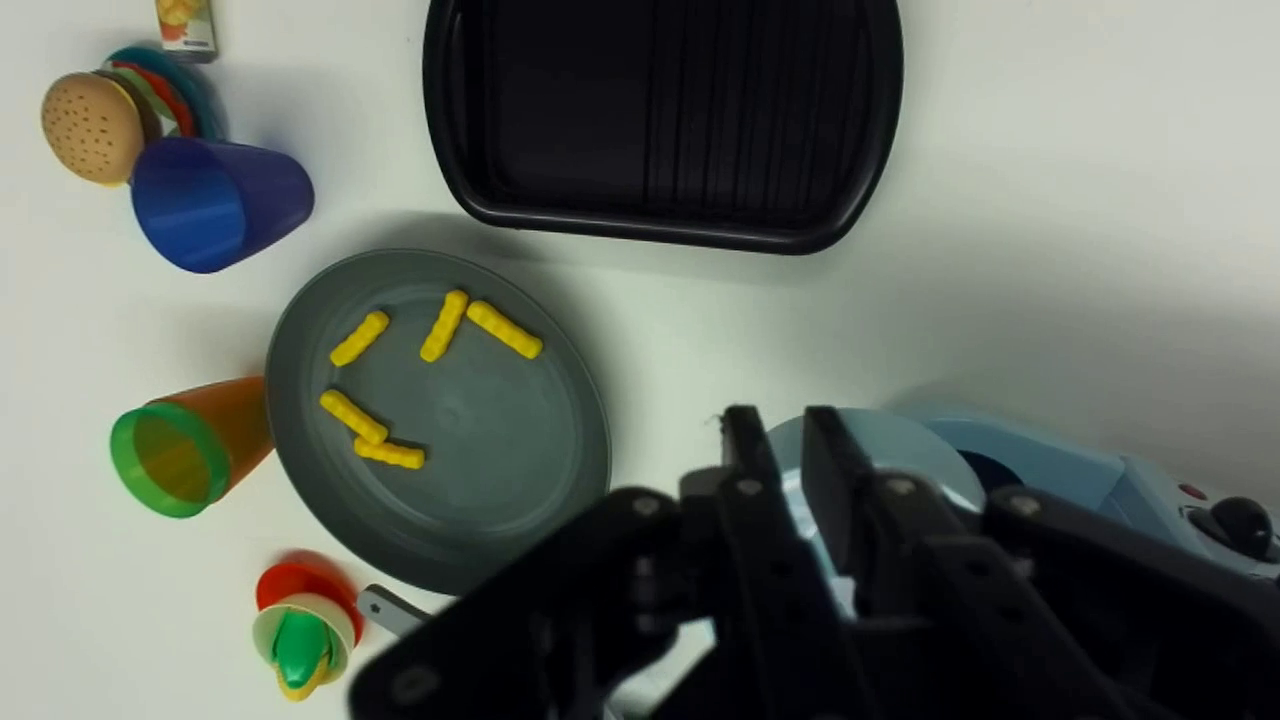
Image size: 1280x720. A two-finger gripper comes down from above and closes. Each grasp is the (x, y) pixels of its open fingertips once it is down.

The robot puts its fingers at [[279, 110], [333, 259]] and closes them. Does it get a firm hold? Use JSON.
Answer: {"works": false, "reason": "misses"}

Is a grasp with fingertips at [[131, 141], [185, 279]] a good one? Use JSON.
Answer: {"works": false, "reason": "slips"}

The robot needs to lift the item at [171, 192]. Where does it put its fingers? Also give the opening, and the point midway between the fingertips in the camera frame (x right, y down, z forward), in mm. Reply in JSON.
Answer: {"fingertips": [[202, 126], [248, 271]], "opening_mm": 90, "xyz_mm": [-262, -100, 461]}

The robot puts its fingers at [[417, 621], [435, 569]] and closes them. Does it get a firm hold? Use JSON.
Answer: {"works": true}

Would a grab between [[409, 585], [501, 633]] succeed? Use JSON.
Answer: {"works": false, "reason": "finger_hits_object"}

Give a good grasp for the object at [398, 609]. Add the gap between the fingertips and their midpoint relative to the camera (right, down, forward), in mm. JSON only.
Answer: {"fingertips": [[360, 563], [452, 607]], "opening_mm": 75, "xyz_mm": [-170, 161, 525]}

